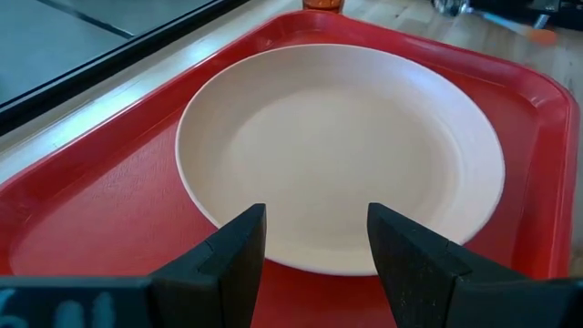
What is the depth value of the spot at column 481, row 268 in cm? Return JSON.

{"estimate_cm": 6.2}

The spot at column 168, row 67 is how far from the camera in cm? Return JSON.

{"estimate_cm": 35.8}

Checking: how far is the spot at column 257, row 212 from my camera right now in cm? Return JSON.

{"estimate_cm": 9.4}

Tell me how far into the scene the spot at column 245, row 294 sits, measured from the camera. (in cm) Return JSON.

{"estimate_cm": 7.6}

Seen from the camera, which is farther off, the spot at column 202, row 152 or the spot at column 374, row 84? Return JSON.

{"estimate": "spot at column 374, row 84"}

Given 60cm, is the spot at column 36, row 115 nearer the camera than that? Return JSON.

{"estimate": true}

